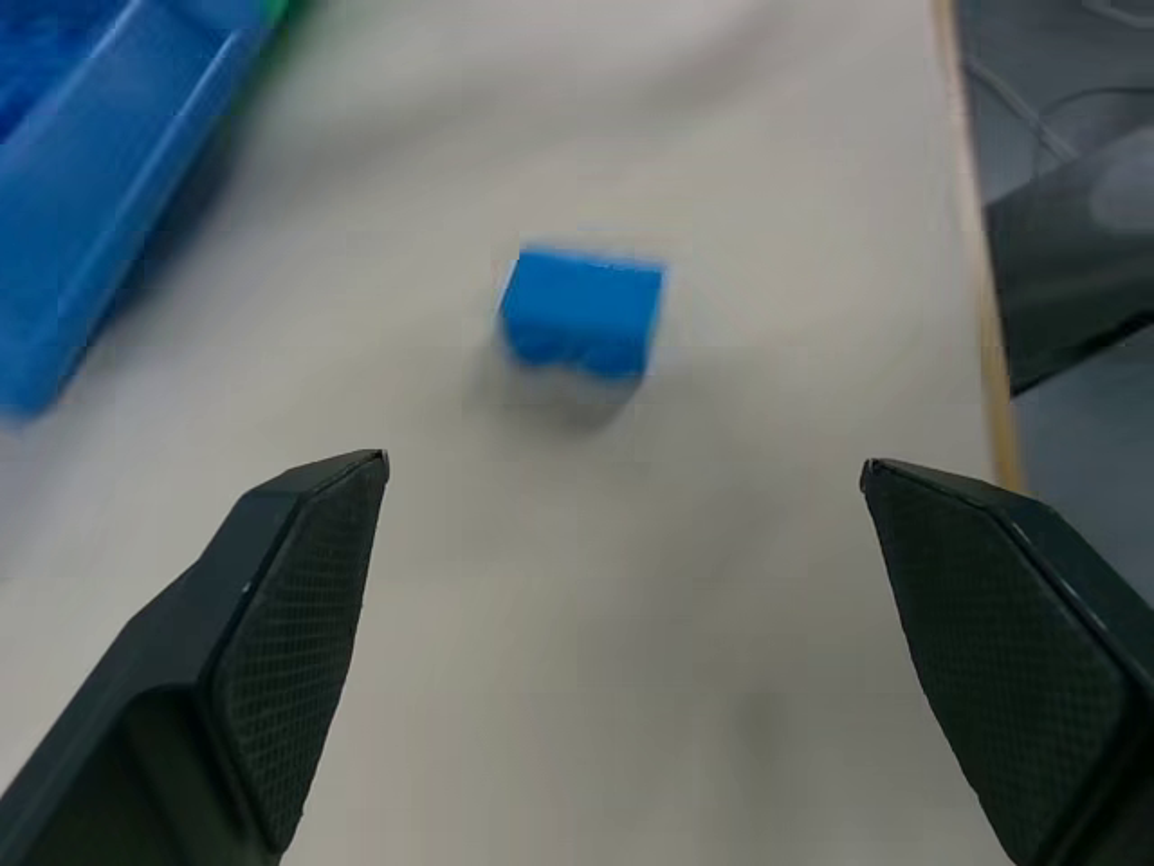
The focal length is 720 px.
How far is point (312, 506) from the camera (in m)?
0.073
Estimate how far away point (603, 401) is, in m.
0.159
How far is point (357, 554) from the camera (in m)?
0.086
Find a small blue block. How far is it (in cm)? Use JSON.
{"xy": [579, 311], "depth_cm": 15.1}
